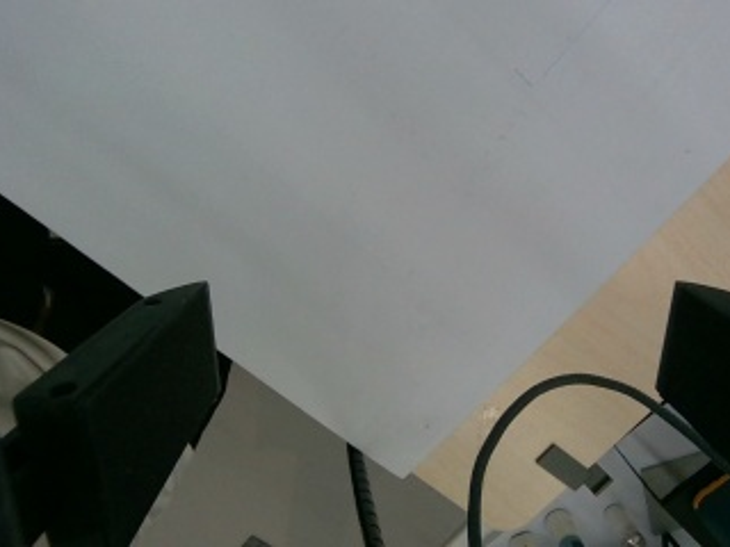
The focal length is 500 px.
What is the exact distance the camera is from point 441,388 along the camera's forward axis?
363mm

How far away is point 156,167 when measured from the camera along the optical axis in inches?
12.57

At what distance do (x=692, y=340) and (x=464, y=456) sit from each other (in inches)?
13.51

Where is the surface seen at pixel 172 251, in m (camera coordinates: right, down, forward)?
(-0.127, -0.014, 0.335)

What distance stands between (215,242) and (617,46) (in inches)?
11.15

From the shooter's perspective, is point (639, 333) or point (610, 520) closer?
point (639, 333)

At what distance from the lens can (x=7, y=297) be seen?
46.6 centimetres

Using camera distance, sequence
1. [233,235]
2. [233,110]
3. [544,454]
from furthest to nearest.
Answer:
[544,454] → [233,235] → [233,110]

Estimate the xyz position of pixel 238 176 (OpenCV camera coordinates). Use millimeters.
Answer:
(-80, -62, 320)

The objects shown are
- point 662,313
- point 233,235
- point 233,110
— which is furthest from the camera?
point 662,313

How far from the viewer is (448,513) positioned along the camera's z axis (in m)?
1.234

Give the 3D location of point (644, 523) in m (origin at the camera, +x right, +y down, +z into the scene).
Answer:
(0.698, 0.624, 1.197)

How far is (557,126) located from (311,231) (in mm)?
173

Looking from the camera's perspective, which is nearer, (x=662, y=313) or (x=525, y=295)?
(x=525, y=295)

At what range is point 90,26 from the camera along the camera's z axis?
0.297 meters

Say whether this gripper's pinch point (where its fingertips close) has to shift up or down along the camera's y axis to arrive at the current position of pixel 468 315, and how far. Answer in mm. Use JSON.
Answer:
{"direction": "down", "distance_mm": 23}

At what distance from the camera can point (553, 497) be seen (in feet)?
1.363

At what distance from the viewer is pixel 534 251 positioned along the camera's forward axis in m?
0.334

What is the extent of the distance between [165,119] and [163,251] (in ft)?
0.278

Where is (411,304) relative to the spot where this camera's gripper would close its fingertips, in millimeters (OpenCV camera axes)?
(18, 15, 232)

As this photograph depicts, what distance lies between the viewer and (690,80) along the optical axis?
0.303 meters

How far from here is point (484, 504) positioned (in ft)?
1.366

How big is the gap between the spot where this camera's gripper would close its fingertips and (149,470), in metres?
0.064

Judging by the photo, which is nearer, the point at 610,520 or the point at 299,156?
the point at 299,156

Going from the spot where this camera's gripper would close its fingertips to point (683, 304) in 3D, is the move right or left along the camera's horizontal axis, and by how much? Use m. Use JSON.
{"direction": "right", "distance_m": 0.044}

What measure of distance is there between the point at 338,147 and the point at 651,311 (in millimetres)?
264

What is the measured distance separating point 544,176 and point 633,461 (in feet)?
3.681
